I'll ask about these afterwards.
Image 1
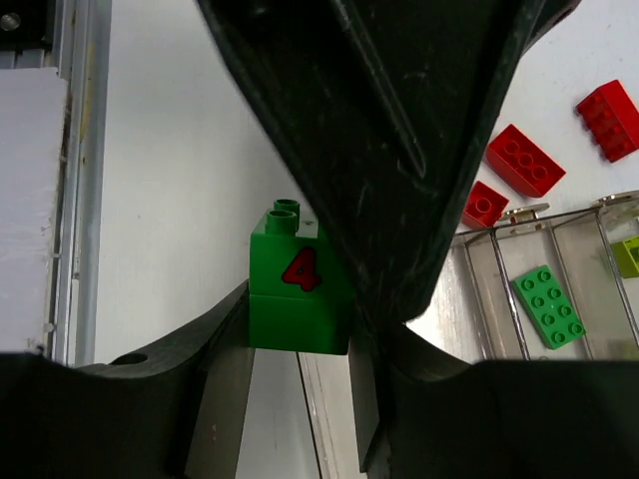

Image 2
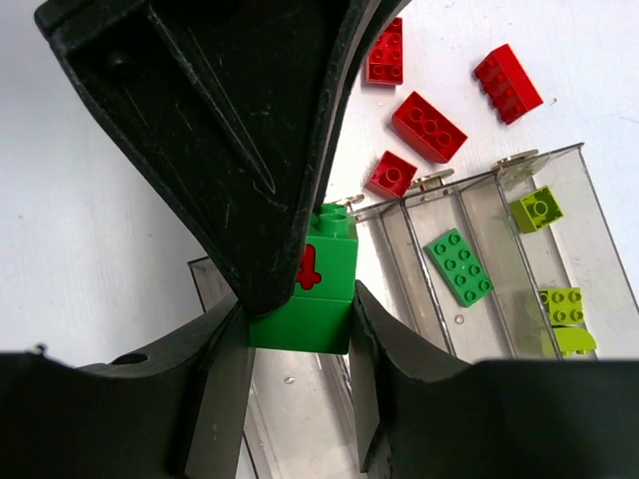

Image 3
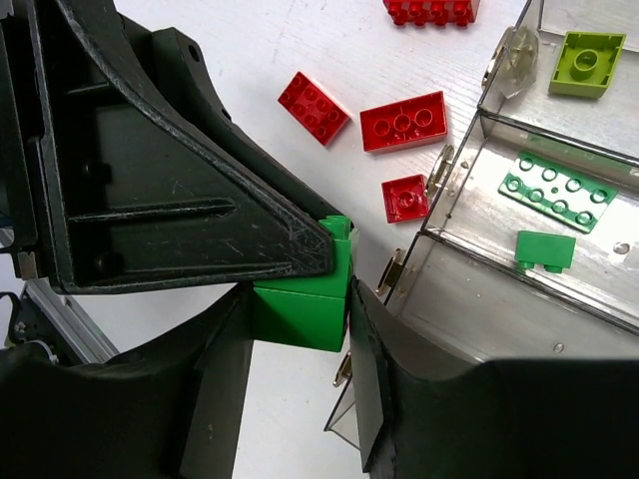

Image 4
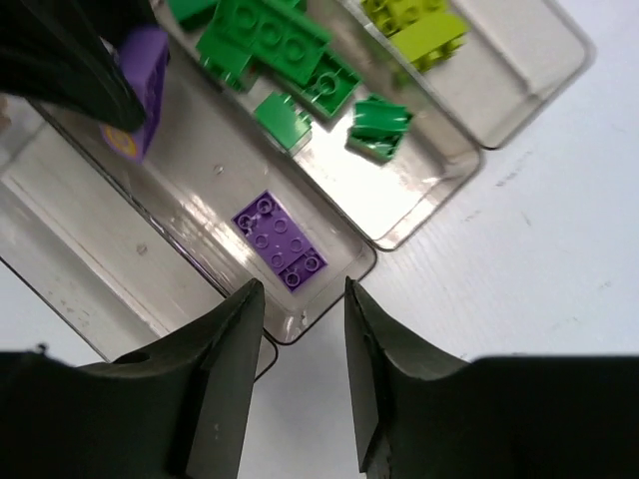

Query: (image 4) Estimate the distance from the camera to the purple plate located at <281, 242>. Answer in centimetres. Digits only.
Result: 25.5
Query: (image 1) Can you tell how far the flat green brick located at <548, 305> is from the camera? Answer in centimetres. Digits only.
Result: 32.1
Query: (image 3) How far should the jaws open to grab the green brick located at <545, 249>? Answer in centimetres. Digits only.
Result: 2.0
